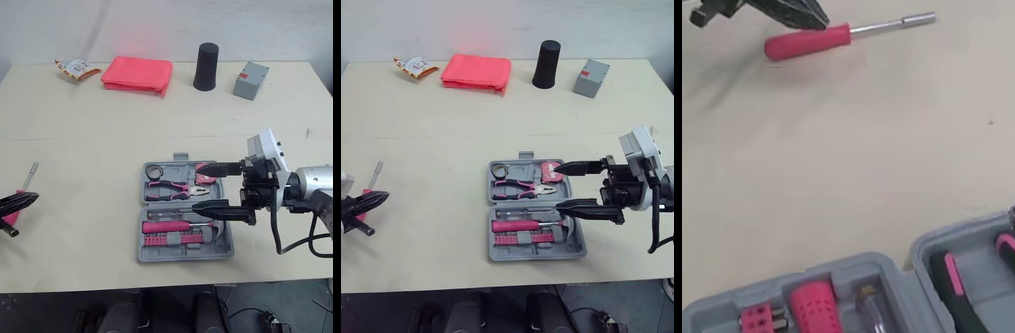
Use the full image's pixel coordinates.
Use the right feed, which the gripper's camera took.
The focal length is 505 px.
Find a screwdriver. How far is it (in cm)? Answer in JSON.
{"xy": [818, 40], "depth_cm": 49.0}
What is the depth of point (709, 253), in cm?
31.9
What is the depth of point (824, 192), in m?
0.343
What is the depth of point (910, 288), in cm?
25.0
